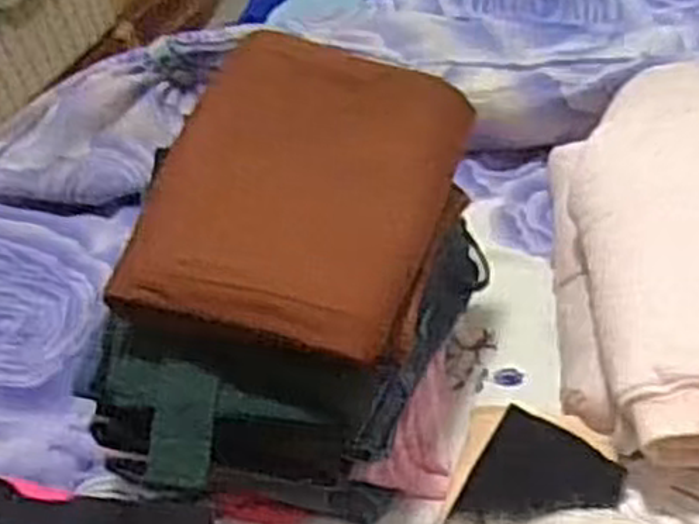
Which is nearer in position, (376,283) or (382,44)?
(376,283)

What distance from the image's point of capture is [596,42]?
998mm

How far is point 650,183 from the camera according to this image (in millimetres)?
705

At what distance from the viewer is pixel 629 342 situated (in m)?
0.644

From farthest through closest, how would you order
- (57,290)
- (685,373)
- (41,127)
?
(41,127), (57,290), (685,373)

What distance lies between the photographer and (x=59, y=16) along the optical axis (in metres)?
2.210

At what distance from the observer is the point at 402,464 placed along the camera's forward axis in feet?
2.345

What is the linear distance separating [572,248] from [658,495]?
0.202 metres

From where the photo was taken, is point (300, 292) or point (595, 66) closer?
point (300, 292)

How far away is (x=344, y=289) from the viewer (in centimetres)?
62.7

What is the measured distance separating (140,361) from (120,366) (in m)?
0.014

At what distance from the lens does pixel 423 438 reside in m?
0.731

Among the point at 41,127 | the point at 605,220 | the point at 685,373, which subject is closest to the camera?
the point at 685,373

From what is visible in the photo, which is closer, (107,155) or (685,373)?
(685,373)

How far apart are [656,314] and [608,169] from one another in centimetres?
14.8

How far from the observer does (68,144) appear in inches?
38.24

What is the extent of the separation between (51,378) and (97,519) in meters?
0.249

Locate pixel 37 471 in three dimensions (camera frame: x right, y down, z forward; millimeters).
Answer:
(-229, 154, 769)

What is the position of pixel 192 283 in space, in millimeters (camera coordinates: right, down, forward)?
(-95, 13, 628)

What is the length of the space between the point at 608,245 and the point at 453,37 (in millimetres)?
343

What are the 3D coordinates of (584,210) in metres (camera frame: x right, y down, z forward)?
(0.174, -0.038, 0.761)

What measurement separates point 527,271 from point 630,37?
29.1 cm

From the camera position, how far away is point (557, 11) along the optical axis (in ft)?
3.594
